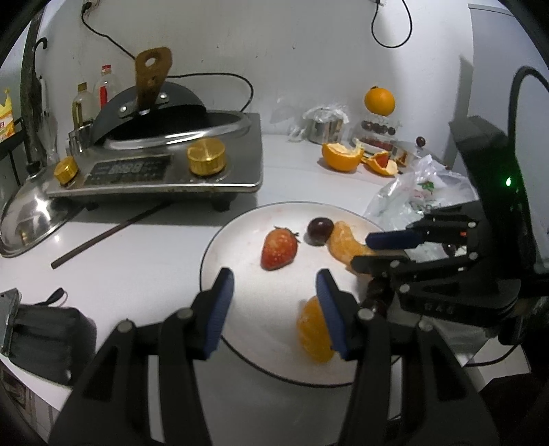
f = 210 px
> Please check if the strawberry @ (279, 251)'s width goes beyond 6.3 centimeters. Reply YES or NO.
NO
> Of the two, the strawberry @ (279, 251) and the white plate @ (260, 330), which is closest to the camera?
the white plate
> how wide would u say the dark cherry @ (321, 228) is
2.5 centimeters
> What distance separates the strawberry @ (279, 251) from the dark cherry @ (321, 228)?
5.5 centimeters
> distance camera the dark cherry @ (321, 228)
20.4 centimeters
